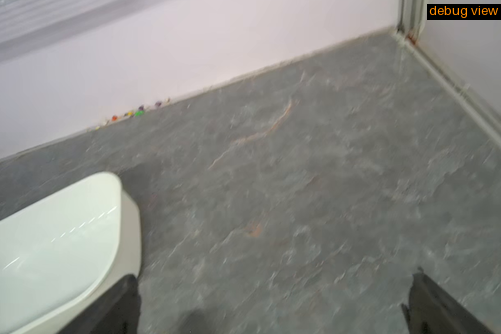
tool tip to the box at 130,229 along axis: 0.196m
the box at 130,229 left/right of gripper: left
